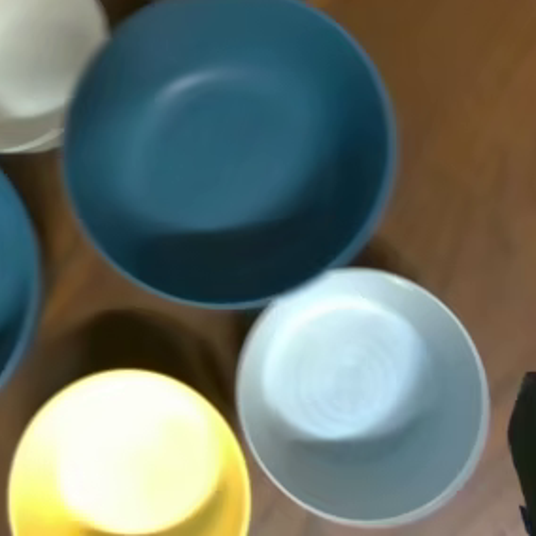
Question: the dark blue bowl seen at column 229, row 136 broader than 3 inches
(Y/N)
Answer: Y.

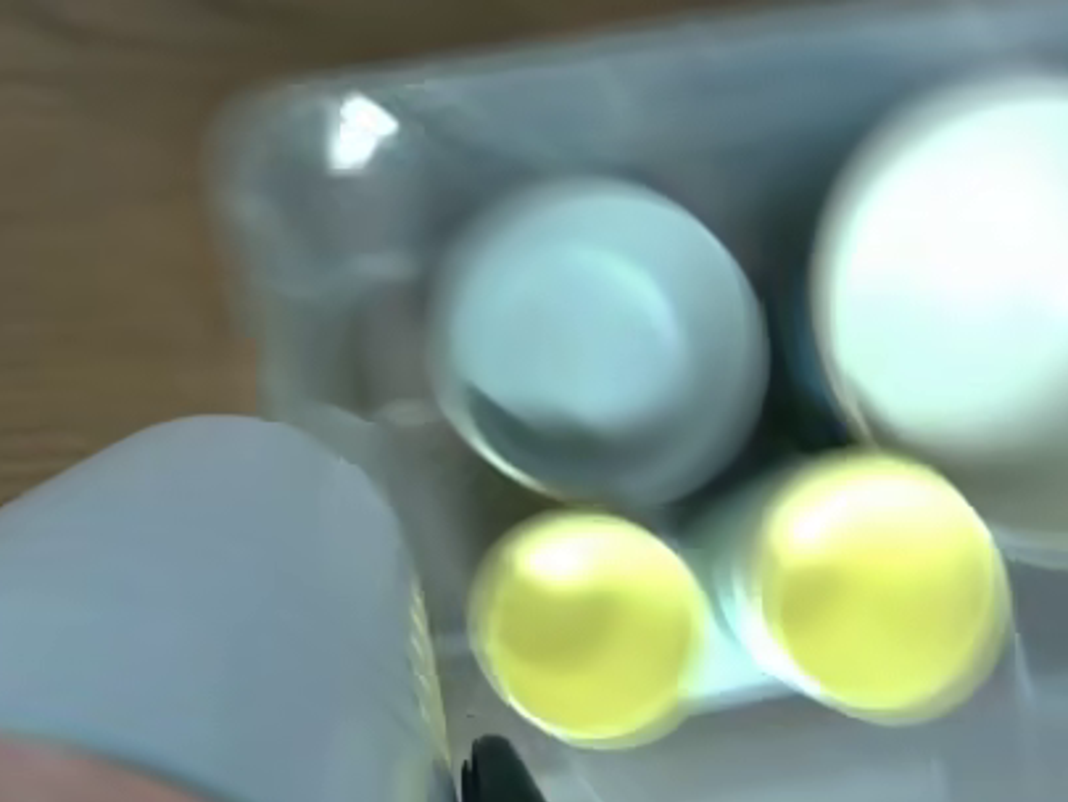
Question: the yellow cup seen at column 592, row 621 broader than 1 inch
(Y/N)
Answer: Y.

